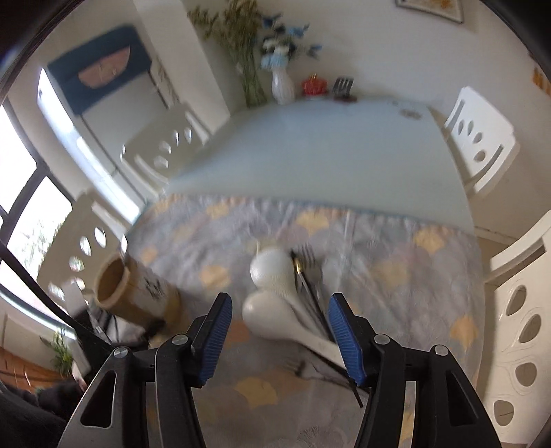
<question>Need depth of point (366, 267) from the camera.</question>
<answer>0.279 m.</answer>
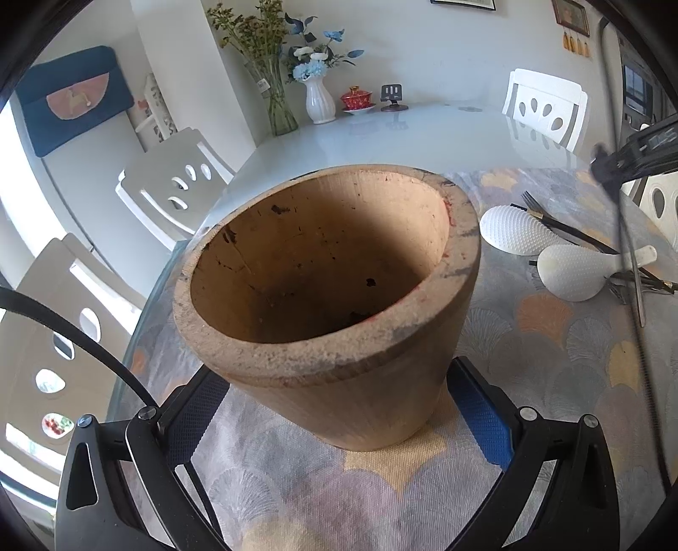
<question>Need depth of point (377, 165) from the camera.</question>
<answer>0.092 m.</answer>
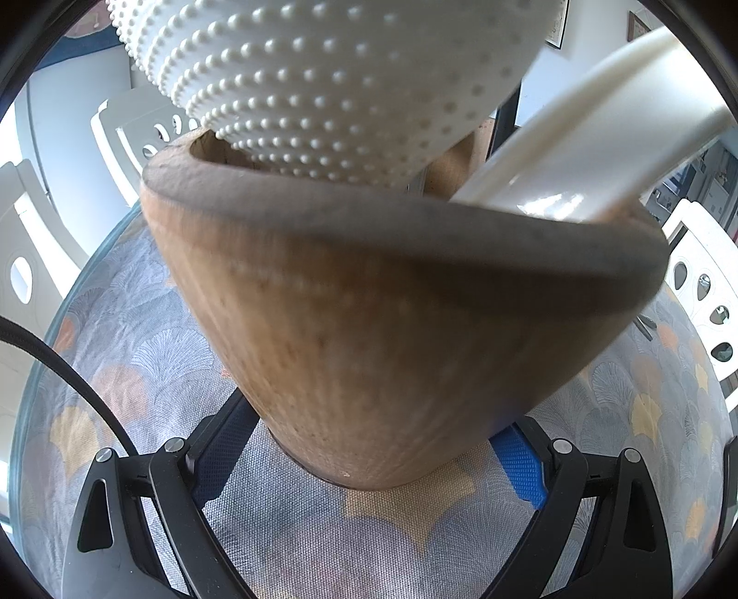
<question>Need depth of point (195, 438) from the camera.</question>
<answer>0.066 m.</answer>
